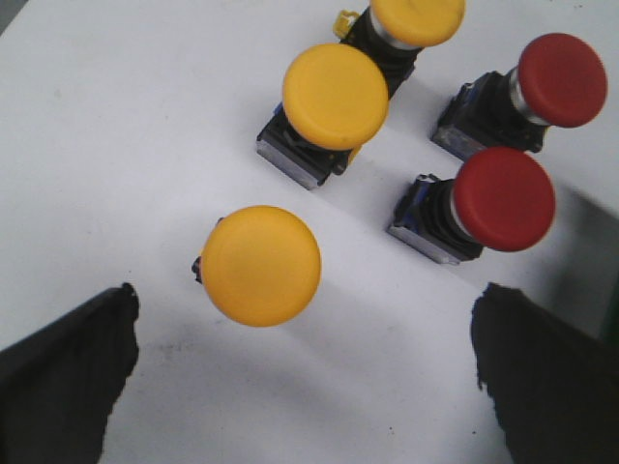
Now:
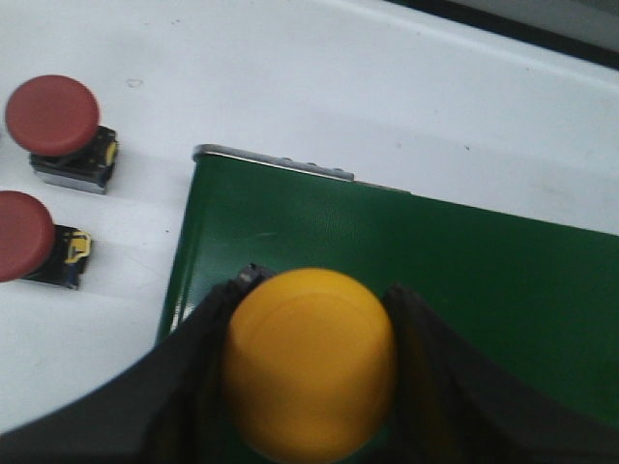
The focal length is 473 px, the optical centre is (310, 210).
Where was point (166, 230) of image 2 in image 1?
hidden
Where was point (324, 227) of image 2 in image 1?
out of view
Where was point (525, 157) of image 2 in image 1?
out of view
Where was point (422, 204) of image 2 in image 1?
out of view
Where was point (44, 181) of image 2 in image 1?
[437, 138]
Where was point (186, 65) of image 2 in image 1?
hidden
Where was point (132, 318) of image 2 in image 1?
hidden
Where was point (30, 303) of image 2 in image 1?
[393, 260]
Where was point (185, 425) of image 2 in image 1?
on the gripper
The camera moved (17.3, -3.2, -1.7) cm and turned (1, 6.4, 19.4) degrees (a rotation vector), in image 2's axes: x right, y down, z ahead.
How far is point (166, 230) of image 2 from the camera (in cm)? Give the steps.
Match in image 1: hidden, so can't triangulate
Estimated depth ≈ 28.4 cm
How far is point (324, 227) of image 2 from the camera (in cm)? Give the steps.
Match in image 1: out of view, so can't triangulate
Estimated depth ≈ 23.5 cm
